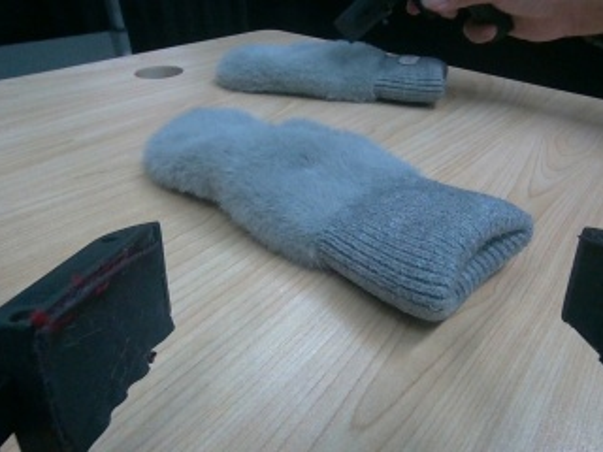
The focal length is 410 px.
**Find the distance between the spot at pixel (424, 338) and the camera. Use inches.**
6.1 in

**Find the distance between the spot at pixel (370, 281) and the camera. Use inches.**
6.4 in

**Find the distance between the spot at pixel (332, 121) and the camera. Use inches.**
13.3 in

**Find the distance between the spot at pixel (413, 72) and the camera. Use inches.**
13.7 in

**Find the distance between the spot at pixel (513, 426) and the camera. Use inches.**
4.9 in

